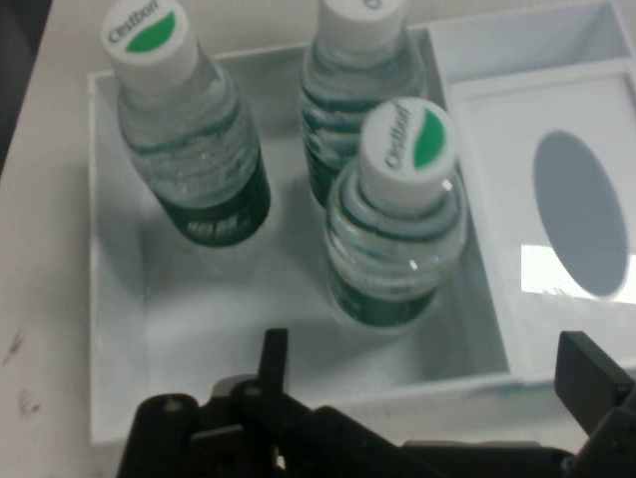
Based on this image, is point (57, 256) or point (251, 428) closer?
point (251, 428)

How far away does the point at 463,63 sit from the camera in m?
0.387

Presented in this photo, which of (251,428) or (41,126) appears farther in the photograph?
(41,126)

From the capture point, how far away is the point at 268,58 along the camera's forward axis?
14.10 inches

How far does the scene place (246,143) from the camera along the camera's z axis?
28.8 cm

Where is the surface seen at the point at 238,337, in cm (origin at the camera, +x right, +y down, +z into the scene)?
(-4.9, 6.0, 37.0)

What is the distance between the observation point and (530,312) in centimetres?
29.4

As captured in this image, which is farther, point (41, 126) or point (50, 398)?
point (41, 126)

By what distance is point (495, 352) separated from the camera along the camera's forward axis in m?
0.303

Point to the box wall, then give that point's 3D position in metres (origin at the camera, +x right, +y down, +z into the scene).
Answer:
(119, 330), at (-0.106, 0.049, 0.325)

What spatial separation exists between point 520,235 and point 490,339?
0.055 meters

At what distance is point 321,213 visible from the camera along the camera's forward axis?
0.392m

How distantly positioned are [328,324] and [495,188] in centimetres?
12.8

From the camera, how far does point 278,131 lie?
415 mm

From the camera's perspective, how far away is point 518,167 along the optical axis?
0.322 meters

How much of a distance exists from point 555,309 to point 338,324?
0.128 metres

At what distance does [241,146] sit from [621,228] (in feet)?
0.637

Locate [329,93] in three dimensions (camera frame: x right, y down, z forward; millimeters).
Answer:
(5, -65, 270)
